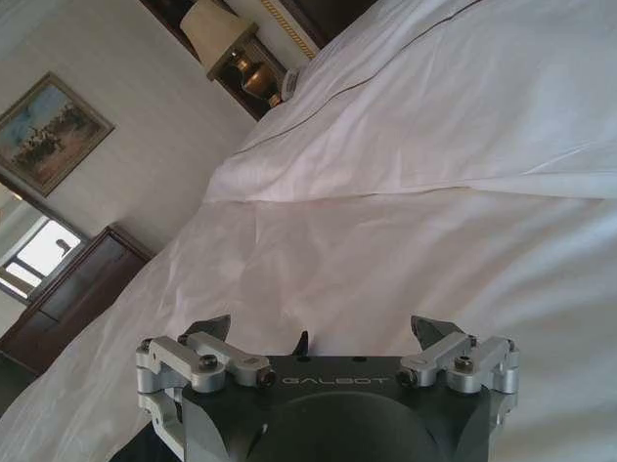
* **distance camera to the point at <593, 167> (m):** 0.214
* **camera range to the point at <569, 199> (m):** 0.231
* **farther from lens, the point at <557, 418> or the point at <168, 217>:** point at <168, 217>
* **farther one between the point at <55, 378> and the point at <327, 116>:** point at <55, 378>
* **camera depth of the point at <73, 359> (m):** 1.098
